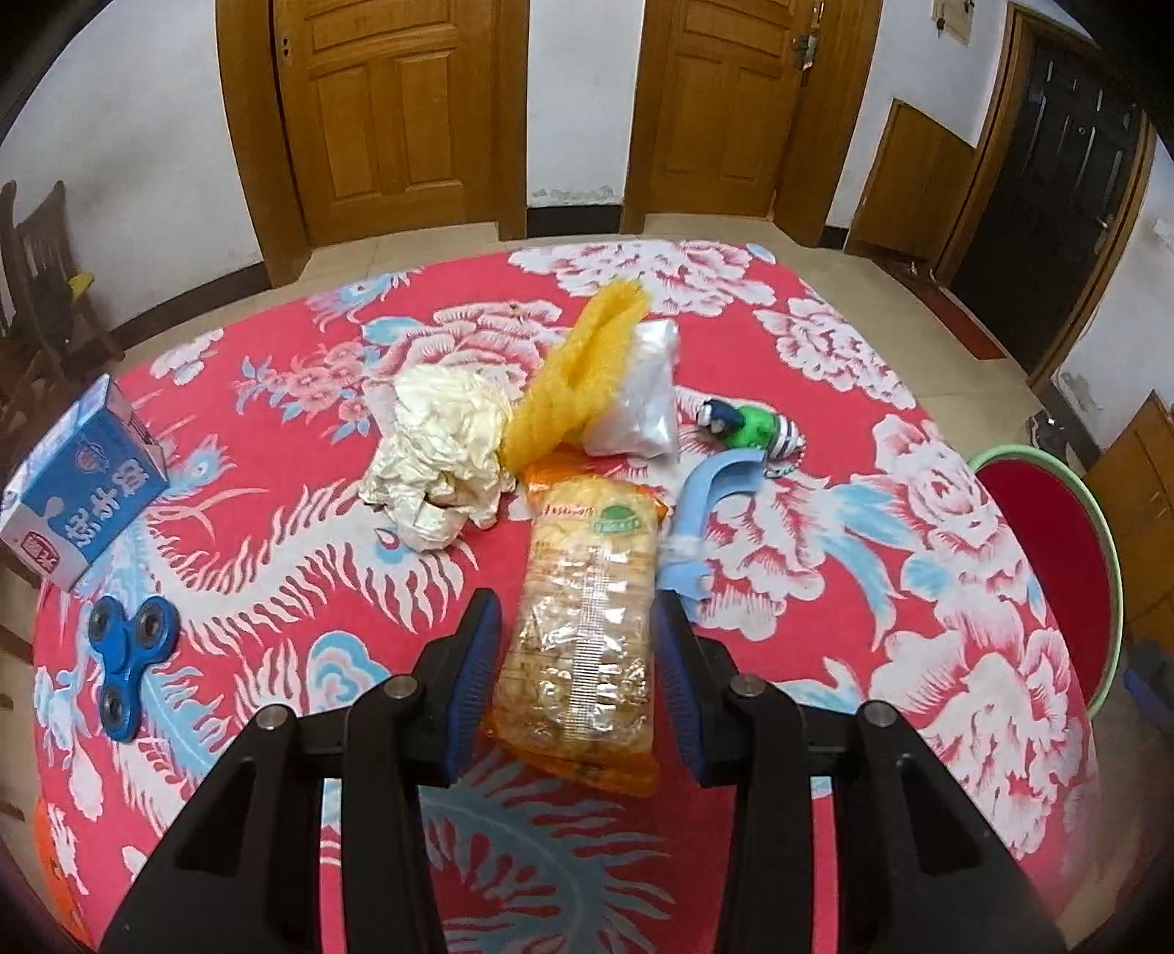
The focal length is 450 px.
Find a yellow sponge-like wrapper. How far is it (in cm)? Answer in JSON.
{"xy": [572, 389], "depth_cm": 13.1}
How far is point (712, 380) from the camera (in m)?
0.216
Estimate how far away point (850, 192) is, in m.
1.452
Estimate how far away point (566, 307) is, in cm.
24.8
